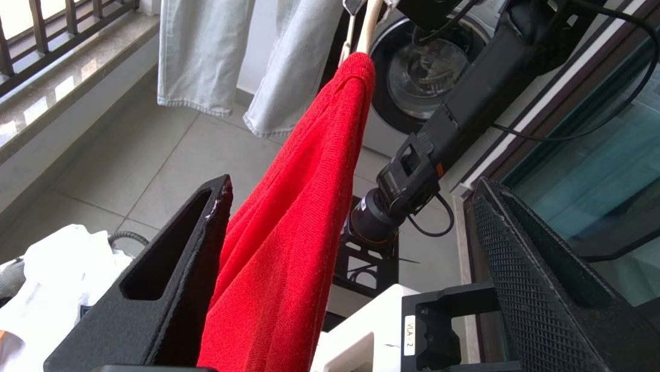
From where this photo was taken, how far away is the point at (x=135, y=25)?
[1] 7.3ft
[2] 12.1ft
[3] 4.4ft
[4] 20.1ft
3
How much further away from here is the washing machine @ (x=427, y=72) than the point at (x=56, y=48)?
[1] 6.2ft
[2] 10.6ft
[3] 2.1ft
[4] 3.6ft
3
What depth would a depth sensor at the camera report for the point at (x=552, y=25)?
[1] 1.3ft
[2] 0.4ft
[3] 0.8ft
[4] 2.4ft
1
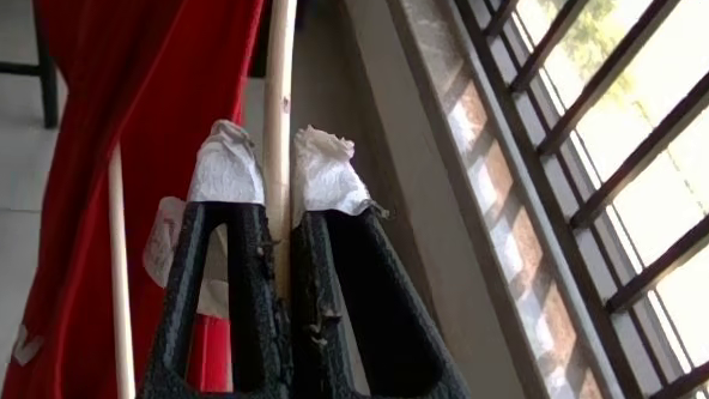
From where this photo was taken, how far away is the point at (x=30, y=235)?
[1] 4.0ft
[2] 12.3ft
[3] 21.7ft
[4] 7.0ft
1
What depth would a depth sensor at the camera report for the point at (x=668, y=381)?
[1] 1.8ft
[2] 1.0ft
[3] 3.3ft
3
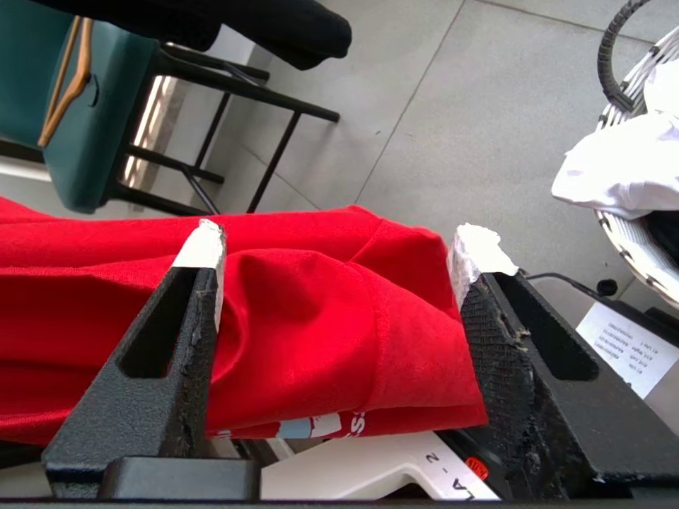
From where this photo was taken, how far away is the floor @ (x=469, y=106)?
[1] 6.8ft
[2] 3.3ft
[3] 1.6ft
2
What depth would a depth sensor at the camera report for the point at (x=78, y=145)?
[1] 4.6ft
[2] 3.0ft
2
